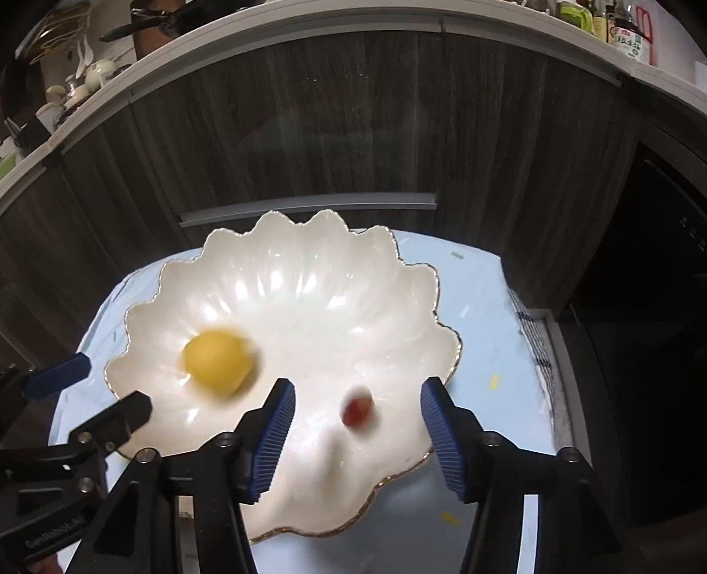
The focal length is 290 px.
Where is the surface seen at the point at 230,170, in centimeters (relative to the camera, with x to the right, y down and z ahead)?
(-24.1, -23.4, 49.8)

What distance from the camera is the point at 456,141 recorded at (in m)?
0.424

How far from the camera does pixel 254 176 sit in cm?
51.0

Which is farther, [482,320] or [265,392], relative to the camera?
[482,320]

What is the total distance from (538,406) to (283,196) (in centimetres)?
53.8

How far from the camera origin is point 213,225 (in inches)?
23.45

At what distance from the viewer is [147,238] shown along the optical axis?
63.1 centimetres

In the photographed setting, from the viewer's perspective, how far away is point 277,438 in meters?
0.089

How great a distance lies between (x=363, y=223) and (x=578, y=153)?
0.467 m

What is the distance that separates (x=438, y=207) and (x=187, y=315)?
0.468 m

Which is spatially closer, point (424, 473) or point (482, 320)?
point (424, 473)

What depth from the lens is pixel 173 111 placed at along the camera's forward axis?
0.391 m

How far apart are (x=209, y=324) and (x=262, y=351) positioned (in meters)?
0.070

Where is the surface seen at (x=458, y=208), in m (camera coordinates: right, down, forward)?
(0.204, -0.157, 0.525)

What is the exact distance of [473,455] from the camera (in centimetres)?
6.6

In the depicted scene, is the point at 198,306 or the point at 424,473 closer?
the point at 424,473

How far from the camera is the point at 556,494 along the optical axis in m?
0.045

